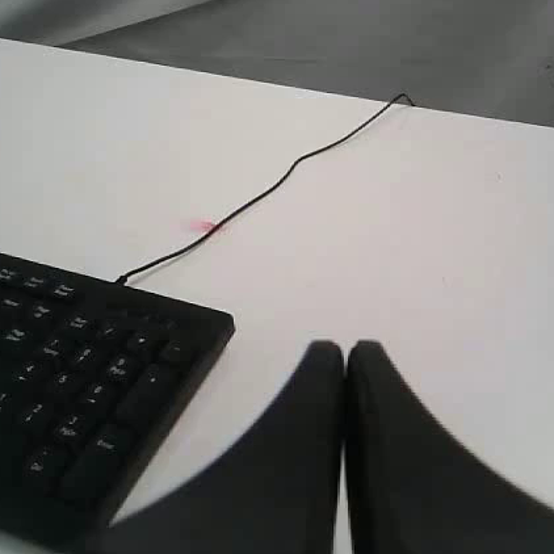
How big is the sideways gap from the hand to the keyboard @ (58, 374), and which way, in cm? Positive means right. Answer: -13.5
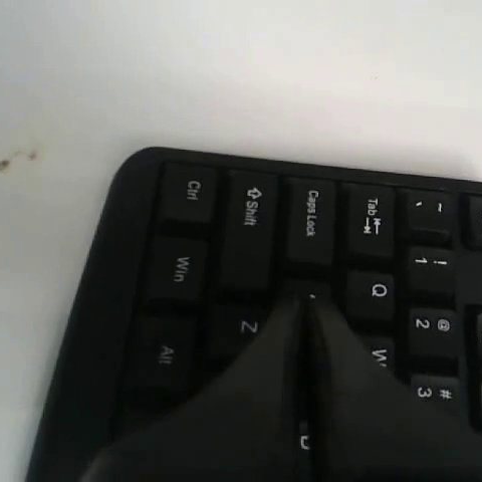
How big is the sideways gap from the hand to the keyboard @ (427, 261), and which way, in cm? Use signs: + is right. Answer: 3.9
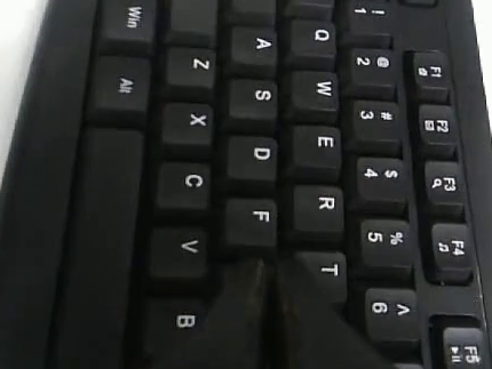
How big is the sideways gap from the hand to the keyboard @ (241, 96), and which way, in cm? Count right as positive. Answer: -0.7
